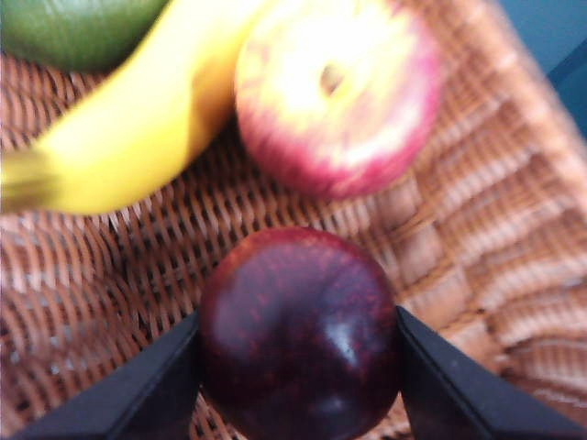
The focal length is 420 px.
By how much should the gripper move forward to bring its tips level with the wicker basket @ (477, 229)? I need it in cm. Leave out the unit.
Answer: 4.7
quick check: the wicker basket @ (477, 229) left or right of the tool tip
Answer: right
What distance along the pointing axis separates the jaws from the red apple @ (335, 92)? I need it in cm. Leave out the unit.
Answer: 2.7
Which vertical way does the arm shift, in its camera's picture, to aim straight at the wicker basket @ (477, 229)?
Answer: up
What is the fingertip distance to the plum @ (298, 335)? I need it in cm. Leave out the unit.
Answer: 3.4
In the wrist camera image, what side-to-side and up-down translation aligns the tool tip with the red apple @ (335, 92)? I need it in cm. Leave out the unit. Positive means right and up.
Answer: (1.0, 6.3)
